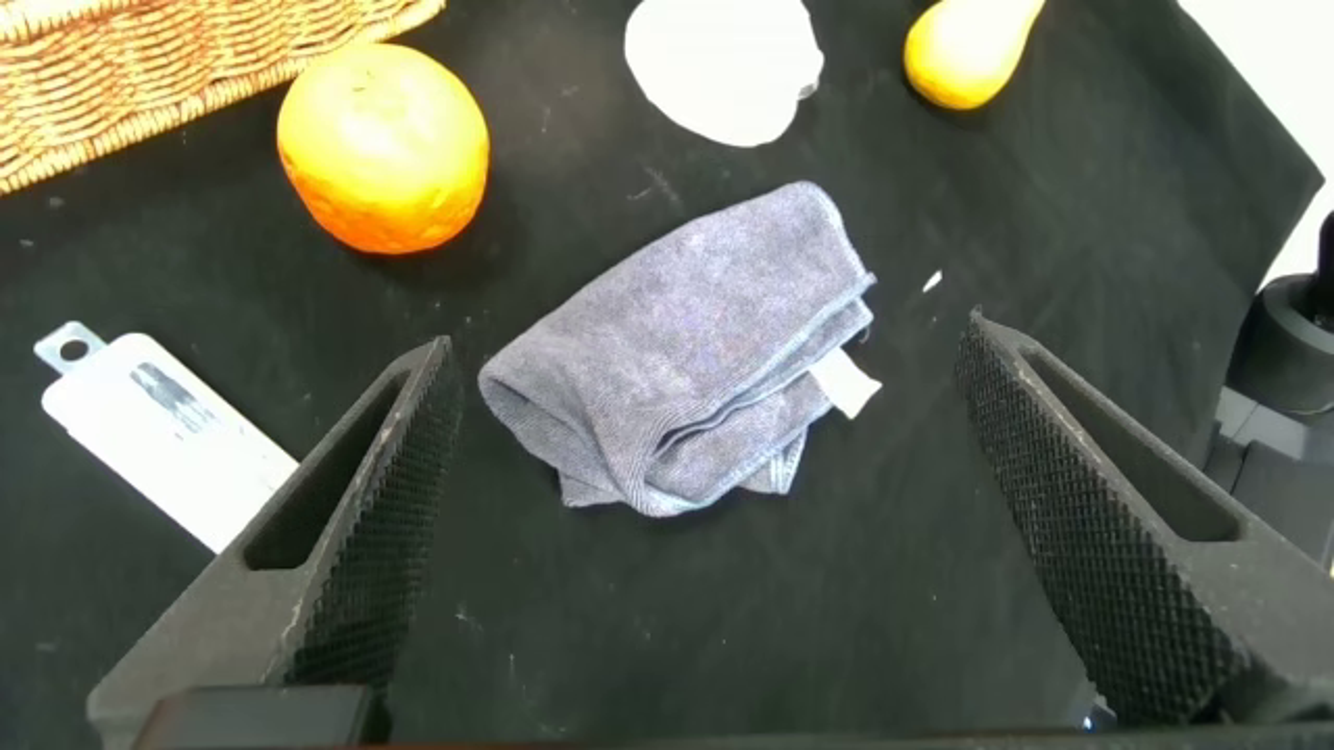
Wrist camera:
| the towel @ x=688, y=357 camera distance (centimeters) | 28.2 |
| the towel @ x=688, y=357 breadth (centimeters) | 12.0 |
